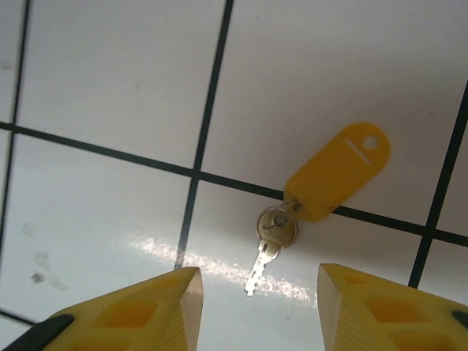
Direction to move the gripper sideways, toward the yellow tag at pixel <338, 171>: right.
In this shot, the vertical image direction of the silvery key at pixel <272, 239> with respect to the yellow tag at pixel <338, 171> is down.
